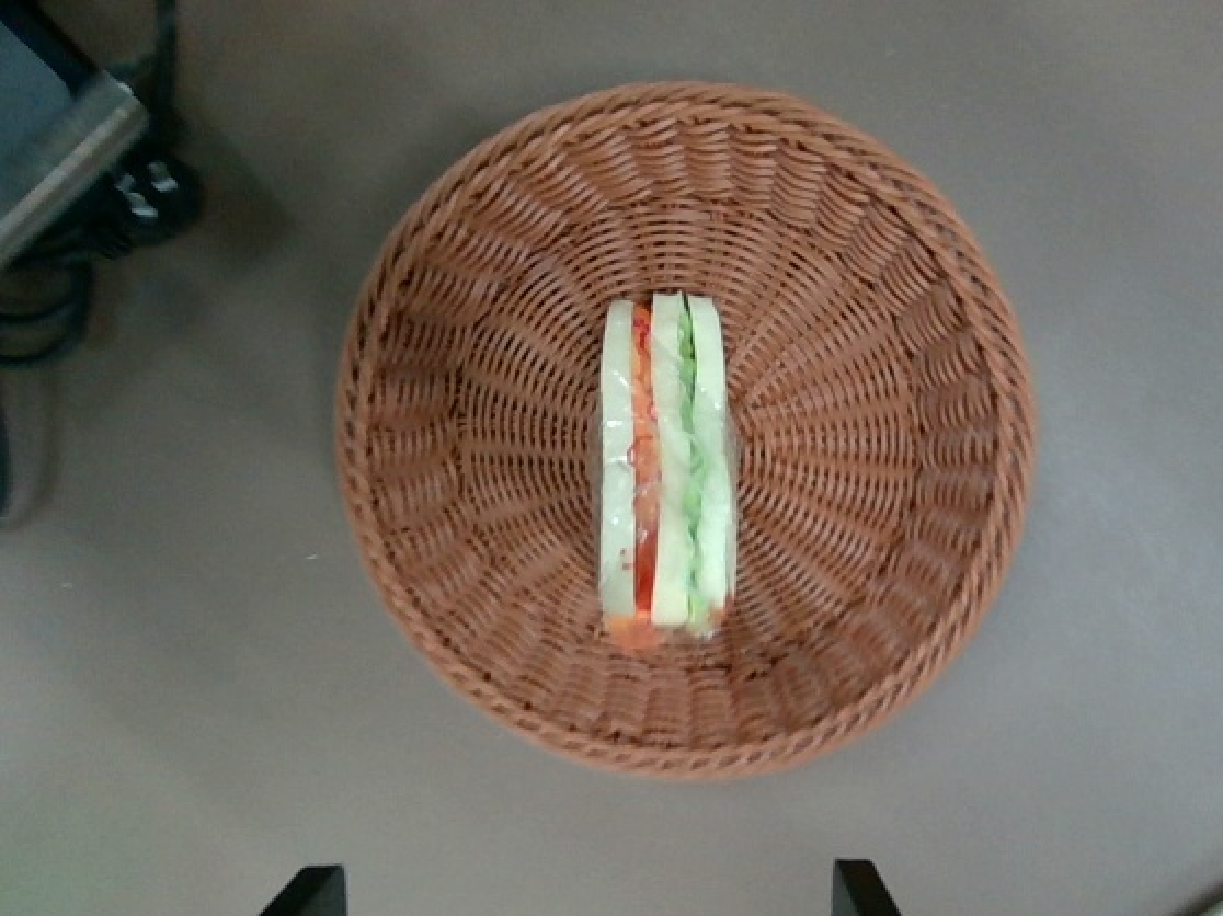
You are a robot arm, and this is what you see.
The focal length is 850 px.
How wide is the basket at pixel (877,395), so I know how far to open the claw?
Around 287 mm.
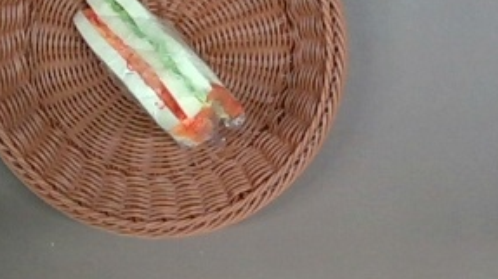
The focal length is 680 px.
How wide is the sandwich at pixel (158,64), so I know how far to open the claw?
Around 51 mm.
